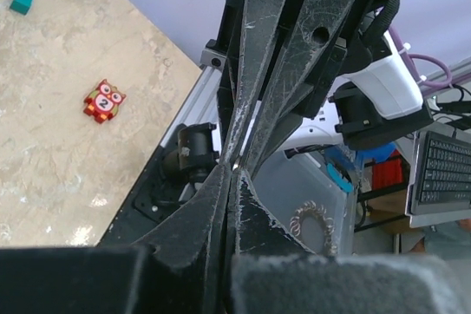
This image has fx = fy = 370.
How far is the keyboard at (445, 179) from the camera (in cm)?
72.0
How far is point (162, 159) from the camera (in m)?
0.685
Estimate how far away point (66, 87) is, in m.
0.620
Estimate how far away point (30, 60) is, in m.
0.594
